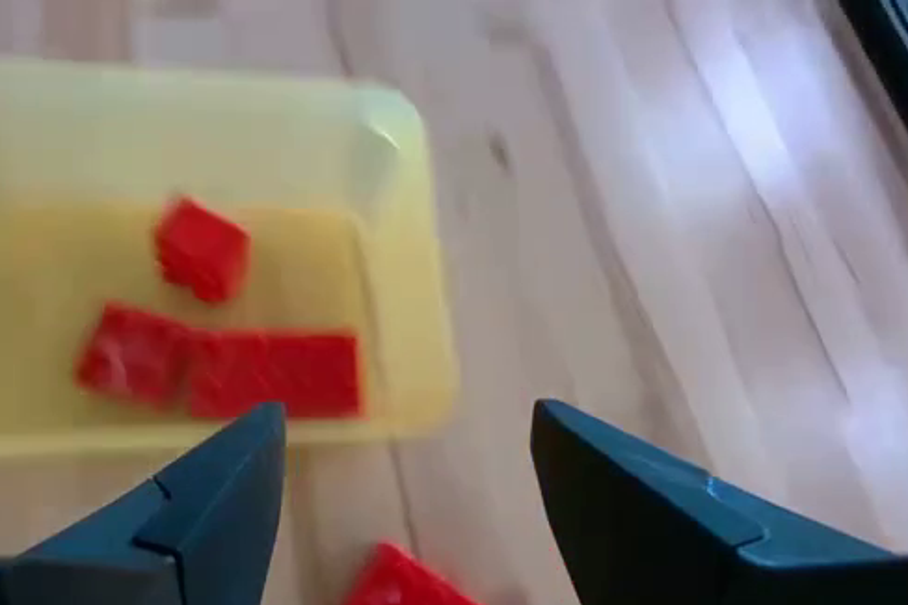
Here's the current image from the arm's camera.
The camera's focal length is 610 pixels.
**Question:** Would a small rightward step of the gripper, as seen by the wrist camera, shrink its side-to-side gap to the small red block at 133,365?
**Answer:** no

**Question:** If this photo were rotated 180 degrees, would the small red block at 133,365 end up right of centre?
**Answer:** yes

